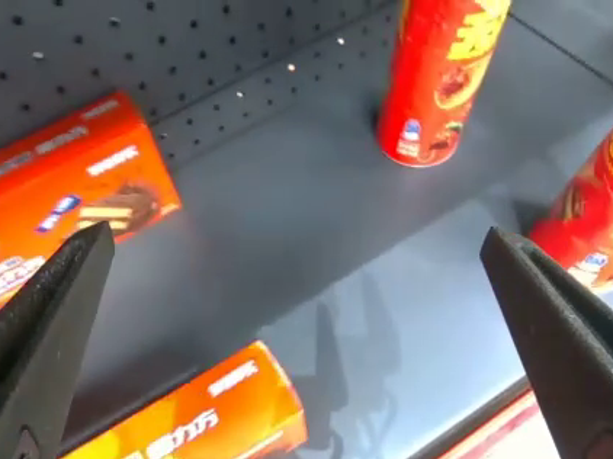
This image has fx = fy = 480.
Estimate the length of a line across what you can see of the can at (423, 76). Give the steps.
True size ≈ 5.9 cm
Endpoints: (392, 70), (479, 87)
Size in pixels = sqrt((479 - 392)^2 + (87 - 70)^2) = 89 px
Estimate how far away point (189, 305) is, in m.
0.35
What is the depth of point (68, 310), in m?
0.09
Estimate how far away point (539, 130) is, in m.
0.40
